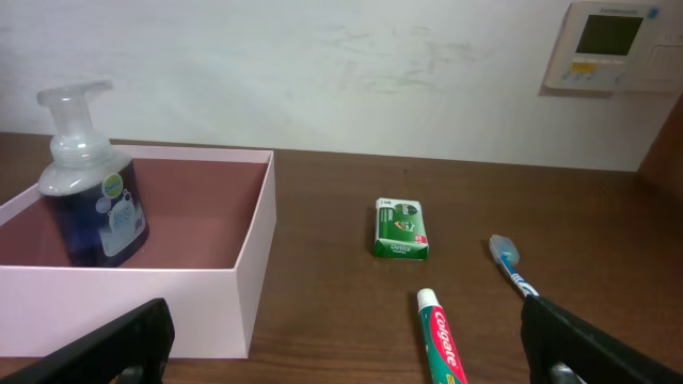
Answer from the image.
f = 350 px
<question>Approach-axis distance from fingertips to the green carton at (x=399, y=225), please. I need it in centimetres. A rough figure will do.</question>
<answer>Still 26 cm.</answer>
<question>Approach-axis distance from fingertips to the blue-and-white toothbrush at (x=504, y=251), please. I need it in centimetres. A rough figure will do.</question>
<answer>Still 25 cm.</answer>
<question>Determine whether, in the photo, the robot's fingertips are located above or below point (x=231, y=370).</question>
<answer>In the photo, the robot's fingertips are above point (x=231, y=370).</answer>
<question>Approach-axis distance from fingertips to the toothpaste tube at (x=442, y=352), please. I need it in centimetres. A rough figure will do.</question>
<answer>Still 11 cm.</answer>
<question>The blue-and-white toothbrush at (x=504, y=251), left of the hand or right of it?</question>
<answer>Easy: right.</answer>
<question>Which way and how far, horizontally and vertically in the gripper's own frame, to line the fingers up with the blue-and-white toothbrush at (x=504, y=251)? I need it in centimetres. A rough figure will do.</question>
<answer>It's 18 cm right and 15 cm down in the gripper's frame.</answer>
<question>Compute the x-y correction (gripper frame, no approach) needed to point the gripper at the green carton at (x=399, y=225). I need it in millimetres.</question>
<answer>The in-plane displacement from the gripper axis to the green carton at (x=399, y=225) amounts to 66 mm right and 124 mm down.</answer>
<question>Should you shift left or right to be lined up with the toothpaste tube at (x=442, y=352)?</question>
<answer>That's right.</answer>
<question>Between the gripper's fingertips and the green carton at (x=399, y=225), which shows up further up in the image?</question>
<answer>The green carton at (x=399, y=225) is further up in the image.</answer>
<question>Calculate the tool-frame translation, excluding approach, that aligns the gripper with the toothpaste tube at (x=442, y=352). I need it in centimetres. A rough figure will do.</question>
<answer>The alignment correction needed for the toothpaste tube at (x=442, y=352) in the end effector's frame is 8 cm right and 15 cm down.</answer>
